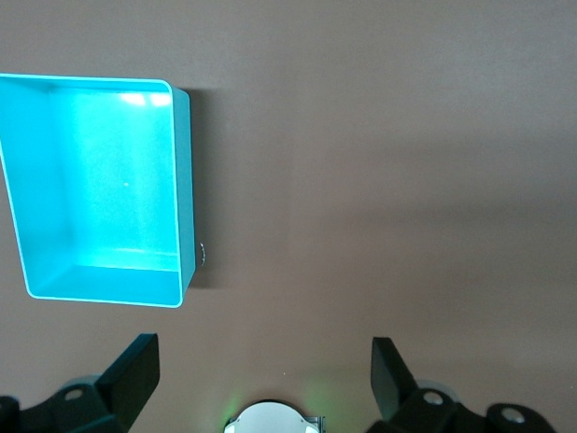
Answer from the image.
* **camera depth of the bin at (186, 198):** 56.4 centimeters
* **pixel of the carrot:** Not in this picture
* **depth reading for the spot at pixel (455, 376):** 67.4 centimeters
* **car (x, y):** Can't see any car
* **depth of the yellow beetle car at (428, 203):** Not visible
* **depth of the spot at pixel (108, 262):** 63.4 centimeters
